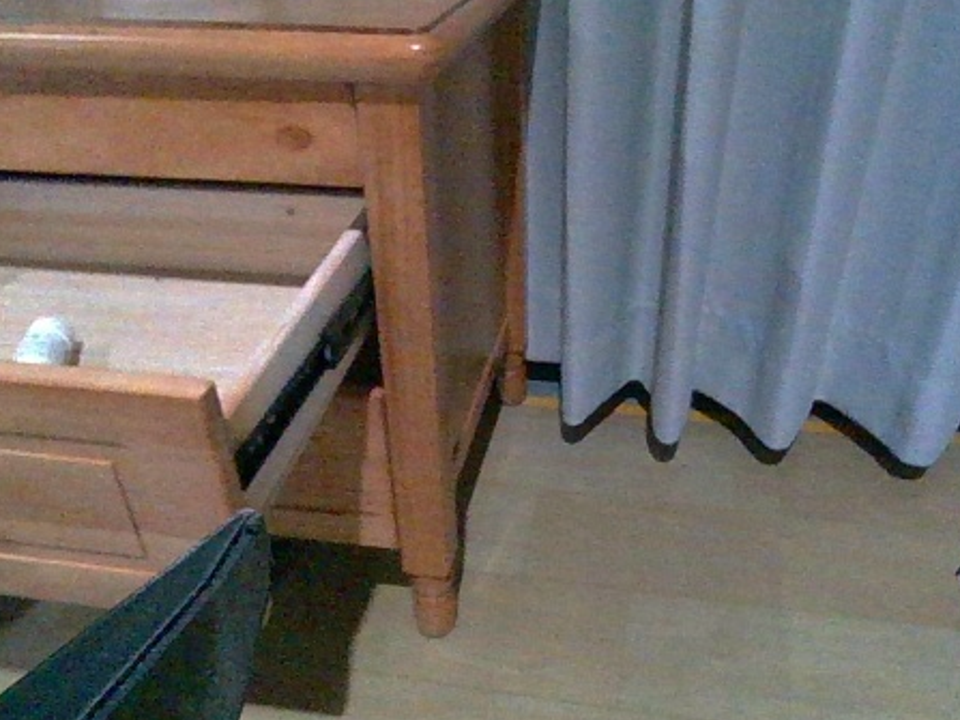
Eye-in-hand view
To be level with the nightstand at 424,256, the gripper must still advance 409 millimetres.
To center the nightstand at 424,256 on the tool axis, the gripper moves 82 millimetres to the left and 144 millimetres down.
